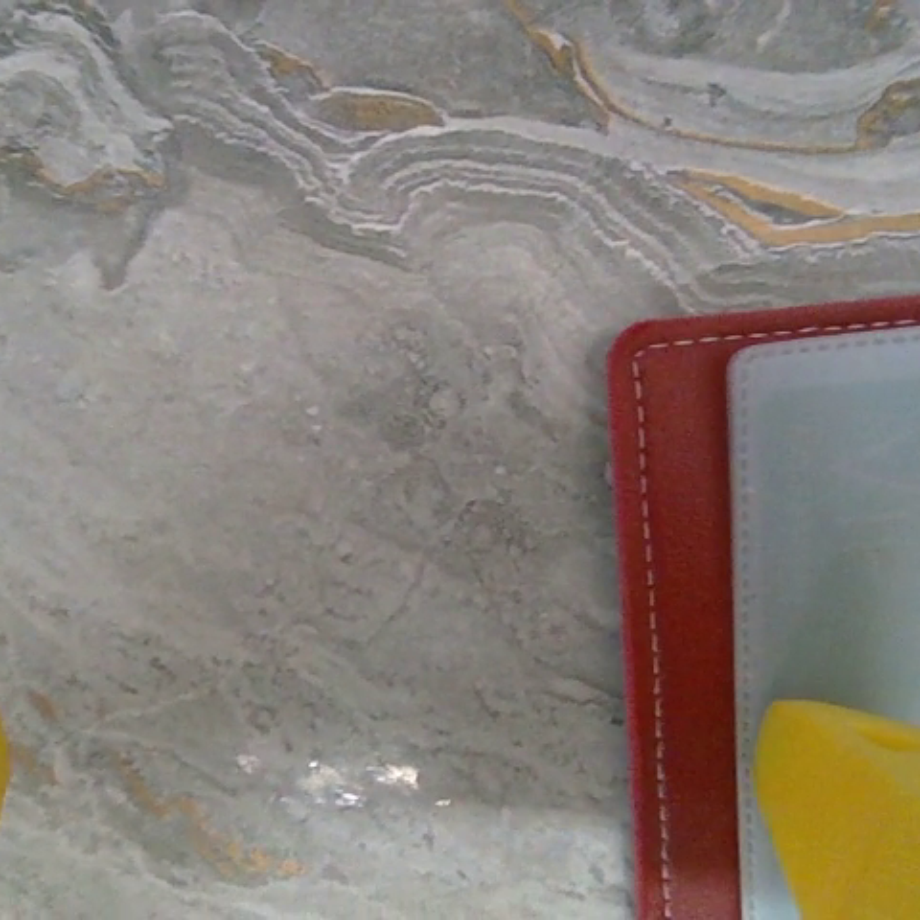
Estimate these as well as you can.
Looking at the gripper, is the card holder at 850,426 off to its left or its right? Right.
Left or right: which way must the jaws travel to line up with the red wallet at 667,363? Right.
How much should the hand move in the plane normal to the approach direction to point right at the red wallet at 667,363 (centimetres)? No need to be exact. 4 cm to the right; 4 cm up.
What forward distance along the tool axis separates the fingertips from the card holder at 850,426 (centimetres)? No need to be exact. ~2 cm.
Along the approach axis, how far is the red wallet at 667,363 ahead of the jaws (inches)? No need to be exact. ~1 in.
